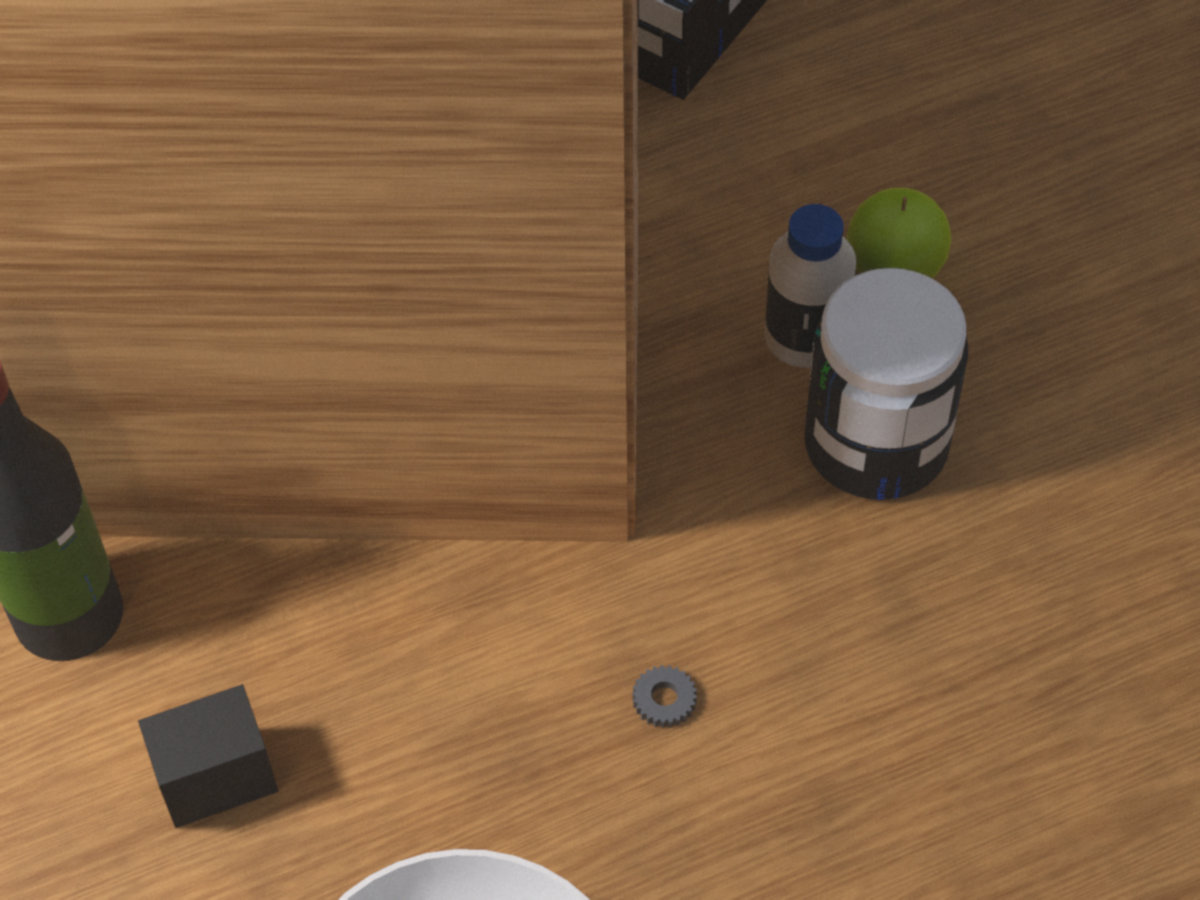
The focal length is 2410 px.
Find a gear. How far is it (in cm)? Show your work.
Position in the image: (660, 711)
Endpoints: (632, 697), (696, 697)
Size in the image = 696 - 632 = 64 px
Real size ≈ 3.4 cm
Depth = focal length · real size / size in the image = 2410 · 3.4 / 64 = 128.0 cm
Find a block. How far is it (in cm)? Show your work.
Position in the image: (208, 756)
Endpoints: (155, 774), (261, 738)
Size in the image = √((261 - 155)² + (774 - 738)²) = 112 px
Real size ≈ 5.5 cm
Depth = focal length · real size / size in the image = 2410 · 5.5 / 112 = 118.3 cm
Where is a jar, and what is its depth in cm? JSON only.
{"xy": [885, 383], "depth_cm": 124.3}
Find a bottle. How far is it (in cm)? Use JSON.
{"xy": [804, 280], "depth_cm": 132.6}
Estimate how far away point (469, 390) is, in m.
1.205
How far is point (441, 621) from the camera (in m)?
1.301
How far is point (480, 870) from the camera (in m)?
1.177
